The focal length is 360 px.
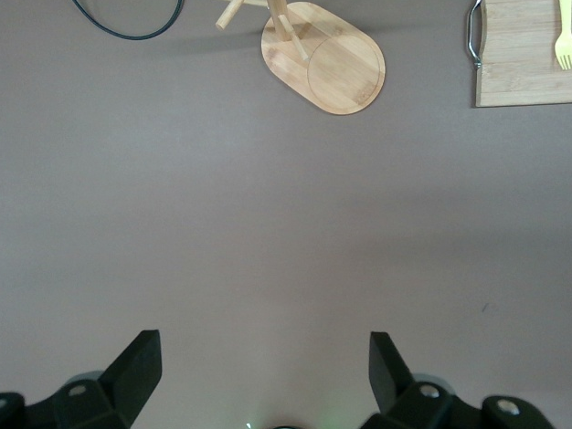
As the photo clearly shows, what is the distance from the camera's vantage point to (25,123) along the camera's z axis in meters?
0.652

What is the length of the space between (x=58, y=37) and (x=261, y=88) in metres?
0.373

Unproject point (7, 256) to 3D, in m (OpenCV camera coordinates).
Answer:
(-0.551, 0.084, 0.696)

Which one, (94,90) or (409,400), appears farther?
(94,90)

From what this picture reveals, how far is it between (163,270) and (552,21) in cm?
77.8

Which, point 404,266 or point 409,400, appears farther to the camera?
point 404,266

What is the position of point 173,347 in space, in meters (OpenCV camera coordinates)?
(-0.225, 0.265, 0.701)

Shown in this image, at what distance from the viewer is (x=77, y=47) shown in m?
0.624

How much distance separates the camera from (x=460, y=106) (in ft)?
1.954

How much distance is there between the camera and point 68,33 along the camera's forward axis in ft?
2.040

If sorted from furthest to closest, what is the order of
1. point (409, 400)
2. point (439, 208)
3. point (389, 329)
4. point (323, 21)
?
point (389, 329), point (439, 208), point (323, 21), point (409, 400)

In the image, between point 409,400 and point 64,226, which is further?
point 64,226

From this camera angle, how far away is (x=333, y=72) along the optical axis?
1.943 ft

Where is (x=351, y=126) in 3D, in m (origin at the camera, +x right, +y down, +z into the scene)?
(0.113, -0.152, 0.613)

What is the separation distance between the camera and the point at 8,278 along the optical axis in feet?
2.306

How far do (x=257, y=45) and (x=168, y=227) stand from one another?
36.2 centimetres

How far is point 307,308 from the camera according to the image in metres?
0.669

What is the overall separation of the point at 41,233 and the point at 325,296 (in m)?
0.562

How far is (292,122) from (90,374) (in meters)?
0.636

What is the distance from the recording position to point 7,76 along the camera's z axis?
2.102 ft

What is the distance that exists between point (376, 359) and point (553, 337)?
27.71 inches

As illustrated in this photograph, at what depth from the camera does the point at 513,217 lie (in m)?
0.617

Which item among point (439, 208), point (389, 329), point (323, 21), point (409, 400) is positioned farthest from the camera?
point (389, 329)
